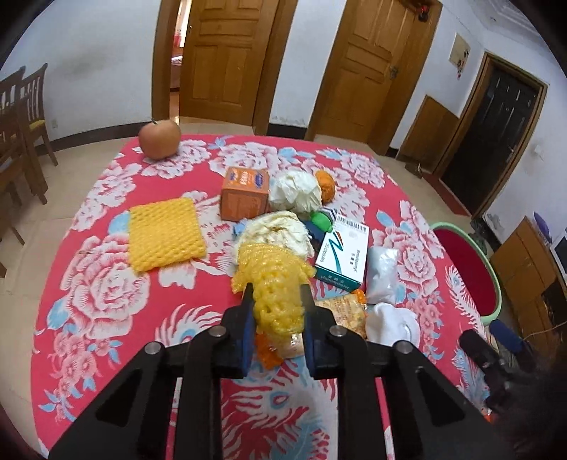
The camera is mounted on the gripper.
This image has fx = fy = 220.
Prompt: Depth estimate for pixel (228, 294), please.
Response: Maybe 178 mm.

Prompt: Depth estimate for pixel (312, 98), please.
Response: Maybe 1546 mm.

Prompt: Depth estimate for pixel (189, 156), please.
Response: Maybe 315 mm.

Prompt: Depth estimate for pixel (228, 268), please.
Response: Maybe 197 mm.

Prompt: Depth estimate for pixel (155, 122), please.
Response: Maybe 263 mm.

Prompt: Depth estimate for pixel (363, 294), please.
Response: Maybe 183 mm.

